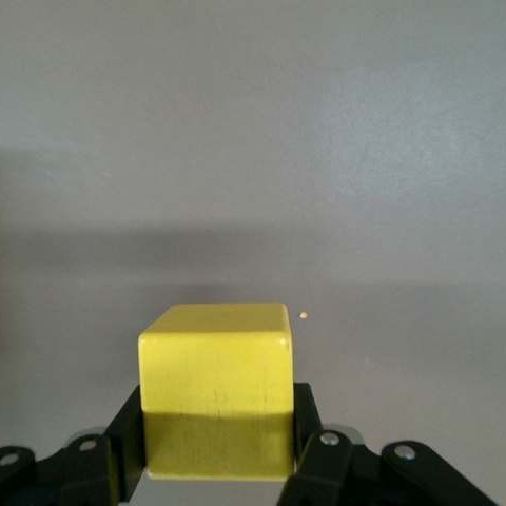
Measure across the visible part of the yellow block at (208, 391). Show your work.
True span ~ 4.7 cm
Edges: (141, 391), (292, 391)
Apparent span = 292 - 141 = 151 px
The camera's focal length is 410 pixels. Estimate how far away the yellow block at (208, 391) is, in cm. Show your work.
Distance = focal length * true span / apparent span = 410 * 4.7 / 151 = 12.8 cm
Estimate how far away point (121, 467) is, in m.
0.12
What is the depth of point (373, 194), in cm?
26.6
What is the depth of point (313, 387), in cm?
29.0
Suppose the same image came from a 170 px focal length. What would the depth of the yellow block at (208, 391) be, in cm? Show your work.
Distance = focal length * true span / apparent span = 170 * 4.7 / 151 = 5.3 cm
